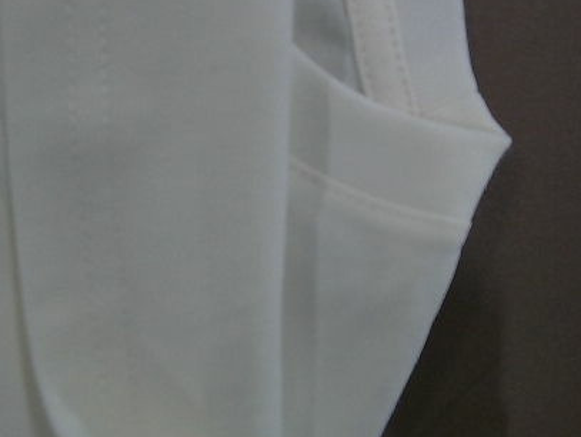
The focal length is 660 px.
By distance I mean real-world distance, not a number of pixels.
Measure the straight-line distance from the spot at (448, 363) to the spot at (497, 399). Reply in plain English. The segment joining the spot at (448, 363) and the spot at (497, 399) has a length of 0.7 in.
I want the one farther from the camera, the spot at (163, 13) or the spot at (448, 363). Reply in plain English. Between the spot at (448, 363) and the spot at (163, 13), the one that lies farther from the camera is the spot at (448, 363).
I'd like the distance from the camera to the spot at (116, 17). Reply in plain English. The spot at (116, 17) is at a depth of 5.2 in.
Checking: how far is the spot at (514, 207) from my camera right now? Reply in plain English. The photo places the spot at (514, 207) at a depth of 6.2 in.
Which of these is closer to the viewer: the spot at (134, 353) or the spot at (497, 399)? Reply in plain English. Measured from the camera, the closer of the spot at (134, 353) and the spot at (497, 399) is the spot at (134, 353).
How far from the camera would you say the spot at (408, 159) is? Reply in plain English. From where the picture was taken, the spot at (408, 159) is about 5.7 in away.
